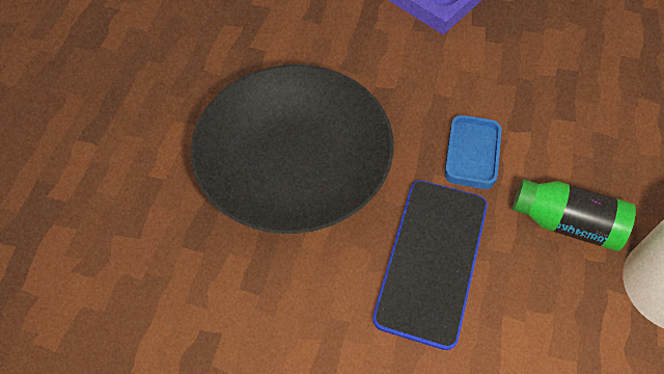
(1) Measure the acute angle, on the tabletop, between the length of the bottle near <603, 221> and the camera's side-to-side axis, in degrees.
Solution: 21
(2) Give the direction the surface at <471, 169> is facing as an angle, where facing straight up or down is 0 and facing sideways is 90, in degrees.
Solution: 0
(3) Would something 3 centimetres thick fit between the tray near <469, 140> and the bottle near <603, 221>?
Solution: nope
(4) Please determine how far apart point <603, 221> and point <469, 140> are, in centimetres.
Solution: 15
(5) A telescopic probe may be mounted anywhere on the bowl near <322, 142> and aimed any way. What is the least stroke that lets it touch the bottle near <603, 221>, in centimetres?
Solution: 12
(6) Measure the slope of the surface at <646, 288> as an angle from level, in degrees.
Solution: 89
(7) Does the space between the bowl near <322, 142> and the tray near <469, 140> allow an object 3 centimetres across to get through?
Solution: yep
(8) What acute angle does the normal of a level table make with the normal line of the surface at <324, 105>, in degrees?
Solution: 34
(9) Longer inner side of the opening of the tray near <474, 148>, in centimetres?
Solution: 7
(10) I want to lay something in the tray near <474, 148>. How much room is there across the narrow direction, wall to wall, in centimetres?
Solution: 4
